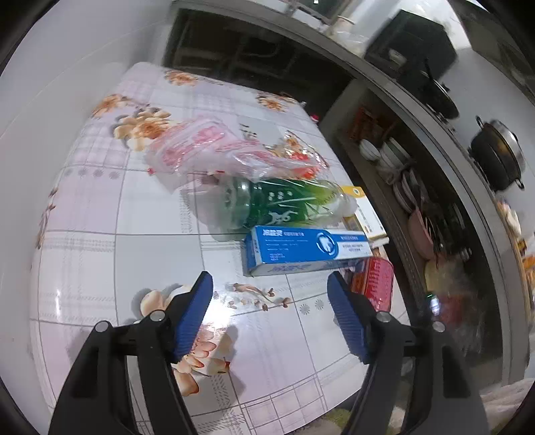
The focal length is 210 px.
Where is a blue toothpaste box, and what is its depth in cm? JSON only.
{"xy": [274, 250], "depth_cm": 22.1}
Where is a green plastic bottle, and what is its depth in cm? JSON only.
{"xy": [276, 201], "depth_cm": 22.3}
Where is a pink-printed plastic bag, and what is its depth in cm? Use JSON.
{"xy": [201, 144], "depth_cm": 22.6}
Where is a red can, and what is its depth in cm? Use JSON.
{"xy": [372, 280], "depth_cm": 23.8}
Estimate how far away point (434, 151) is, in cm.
51.9
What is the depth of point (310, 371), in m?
0.19
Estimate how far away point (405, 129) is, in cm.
100.3
